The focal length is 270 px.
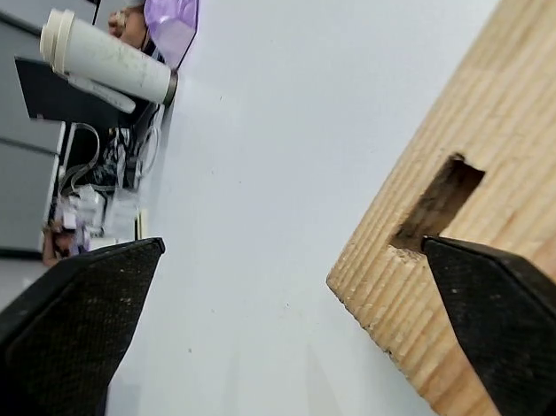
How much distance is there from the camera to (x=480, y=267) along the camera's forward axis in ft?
0.21

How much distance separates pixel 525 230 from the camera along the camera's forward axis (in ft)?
0.26

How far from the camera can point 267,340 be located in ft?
0.63

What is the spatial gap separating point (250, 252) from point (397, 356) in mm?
155

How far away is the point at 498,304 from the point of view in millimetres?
60

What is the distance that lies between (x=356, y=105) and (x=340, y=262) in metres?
0.11

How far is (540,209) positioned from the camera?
0.08m

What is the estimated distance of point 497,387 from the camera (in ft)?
0.20

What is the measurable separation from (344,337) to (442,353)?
2.69 inches

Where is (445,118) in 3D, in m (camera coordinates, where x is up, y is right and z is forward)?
(0.035, 0.065, 0.106)

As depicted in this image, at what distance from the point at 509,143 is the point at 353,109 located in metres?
0.10

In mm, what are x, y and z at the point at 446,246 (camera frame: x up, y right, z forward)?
(-11, 49, 76)

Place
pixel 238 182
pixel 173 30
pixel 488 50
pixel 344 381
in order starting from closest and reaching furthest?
pixel 488 50 < pixel 344 381 < pixel 238 182 < pixel 173 30

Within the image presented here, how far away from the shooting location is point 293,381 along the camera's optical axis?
0.537ft

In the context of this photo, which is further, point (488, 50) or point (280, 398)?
point (280, 398)

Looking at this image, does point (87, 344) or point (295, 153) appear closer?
point (87, 344)

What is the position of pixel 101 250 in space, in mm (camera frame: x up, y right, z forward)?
(-12, -49, 75)

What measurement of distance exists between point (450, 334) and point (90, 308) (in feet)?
0.33

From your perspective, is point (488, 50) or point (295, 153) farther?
point (295, 153)

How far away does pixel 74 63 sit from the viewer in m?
0.43

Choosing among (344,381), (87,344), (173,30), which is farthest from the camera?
(173,30)

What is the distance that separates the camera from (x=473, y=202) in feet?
0.30

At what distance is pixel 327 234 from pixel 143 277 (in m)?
0.11
